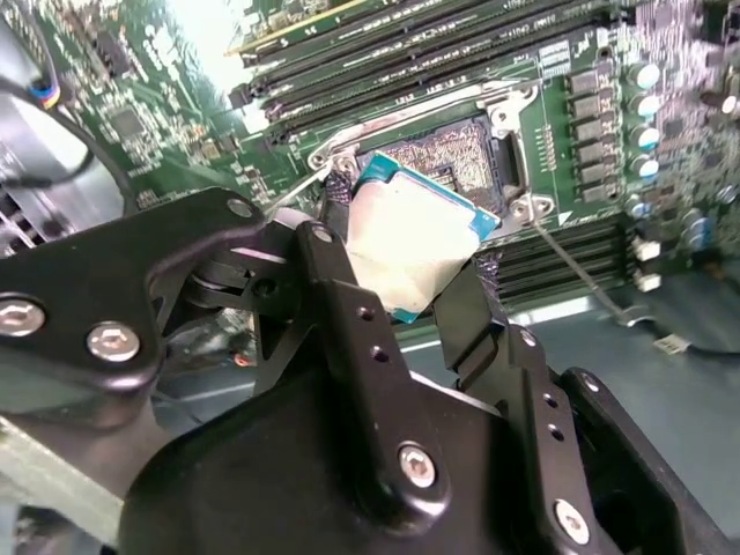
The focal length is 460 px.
1. The cpu located at 412,249 is how far from the camera?
Close to 14.6 cm.
2. Relative to the camera, is pixel 303,63 nearer than pixel 32,288?
nope
3. Pixel 633,272 or pixel 320,23, farther from camera?
Pixel 633,272 is more distant.
4. please estimate depth for pixel 682,149
Looks like 20.2 cm.
5. How far off is pixel 340,362 from whoever took this picture?
It's 7.5 cm away.
6. Based on this photo, what's the distance between pixel 303,63 and pixel 32,288?
~15.0 cm
7. How far away does pixel 634,402 sit from the point where this was shot?
19.7 cm, roughly.
